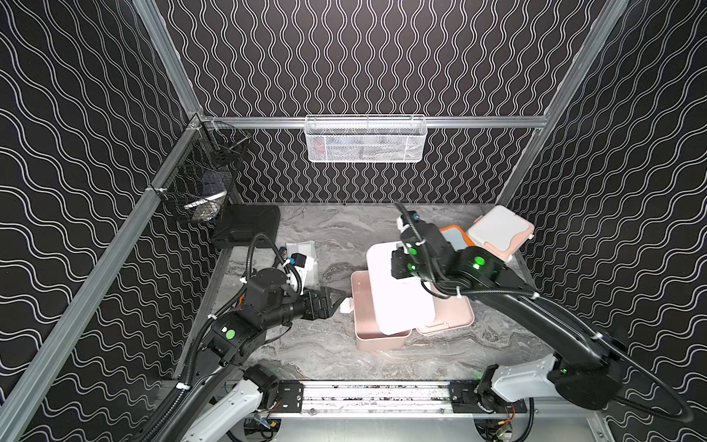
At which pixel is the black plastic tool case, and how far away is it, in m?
(259, 224), 1.093 m
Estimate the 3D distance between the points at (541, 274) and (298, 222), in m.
0.954
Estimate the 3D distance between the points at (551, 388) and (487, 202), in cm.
92.2
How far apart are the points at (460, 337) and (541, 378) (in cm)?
36.7
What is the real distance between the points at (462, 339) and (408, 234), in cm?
54.0
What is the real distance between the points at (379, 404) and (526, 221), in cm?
77.3
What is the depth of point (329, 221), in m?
1.166
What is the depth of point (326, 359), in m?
0.827
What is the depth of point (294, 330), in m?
0.881
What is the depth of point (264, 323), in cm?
53.3
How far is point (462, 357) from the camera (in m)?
0.831
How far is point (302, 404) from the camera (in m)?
0.748
